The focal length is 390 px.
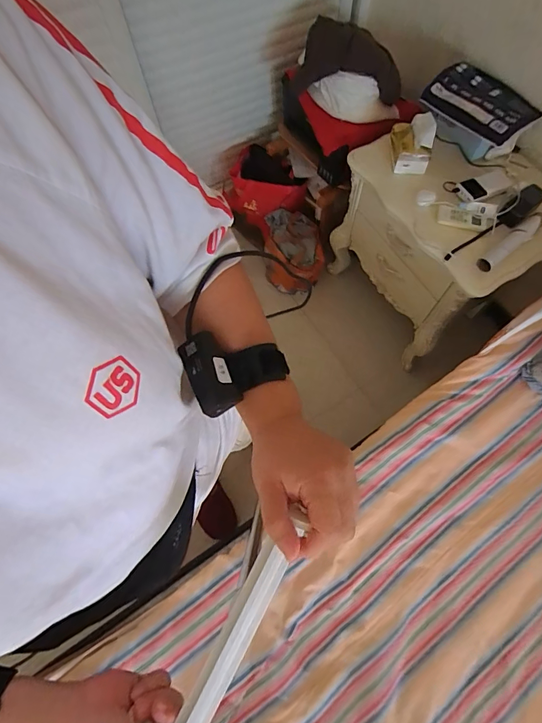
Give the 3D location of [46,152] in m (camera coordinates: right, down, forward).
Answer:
(-0.107, -0.102, 0.190)

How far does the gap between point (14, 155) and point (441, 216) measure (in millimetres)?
1042

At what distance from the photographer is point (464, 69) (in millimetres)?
999

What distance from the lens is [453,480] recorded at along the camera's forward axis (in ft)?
2.754

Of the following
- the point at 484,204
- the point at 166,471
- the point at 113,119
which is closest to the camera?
the point at 113,119

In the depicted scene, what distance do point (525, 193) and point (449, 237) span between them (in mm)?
276

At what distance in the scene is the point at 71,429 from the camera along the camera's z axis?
24.5 cm

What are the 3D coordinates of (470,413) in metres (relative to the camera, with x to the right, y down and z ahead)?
(0.455, 0.112, 0.853)

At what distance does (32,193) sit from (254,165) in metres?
1.550

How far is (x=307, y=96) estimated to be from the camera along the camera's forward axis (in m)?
1.156

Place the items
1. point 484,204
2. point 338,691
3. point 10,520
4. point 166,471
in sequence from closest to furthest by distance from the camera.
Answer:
point 10,520 < point 166,471 < point 338,691 < point 484,204

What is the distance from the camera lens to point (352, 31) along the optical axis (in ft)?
3.101

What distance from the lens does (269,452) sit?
32.6 cm

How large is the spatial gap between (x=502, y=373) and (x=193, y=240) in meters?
0.829

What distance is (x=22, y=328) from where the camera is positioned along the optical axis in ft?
0.672

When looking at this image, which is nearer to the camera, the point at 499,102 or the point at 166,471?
the point at 166,471

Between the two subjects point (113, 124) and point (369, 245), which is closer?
point (113, 124)

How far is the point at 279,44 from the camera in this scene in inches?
47.53

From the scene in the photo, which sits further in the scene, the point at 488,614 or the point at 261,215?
the point at 261,215

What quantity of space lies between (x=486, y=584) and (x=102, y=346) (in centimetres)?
87.8

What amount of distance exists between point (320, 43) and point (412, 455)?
1.151 m

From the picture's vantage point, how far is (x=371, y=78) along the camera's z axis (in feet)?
3.202

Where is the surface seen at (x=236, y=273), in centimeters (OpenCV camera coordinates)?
(-3.2, -8.9, 38.2)
